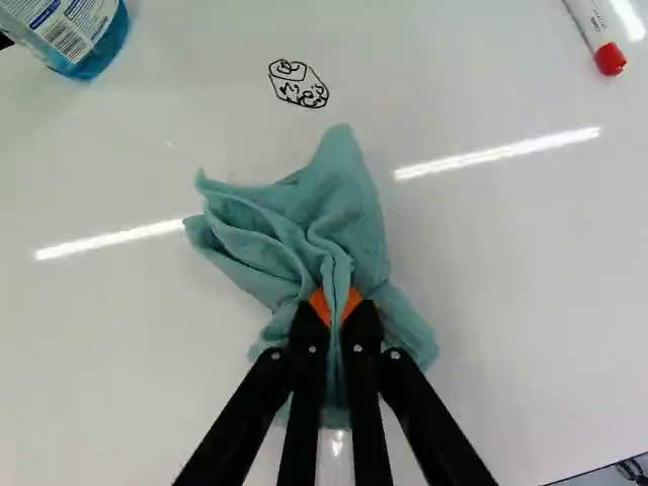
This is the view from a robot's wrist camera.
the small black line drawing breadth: 6.6 centimetres.
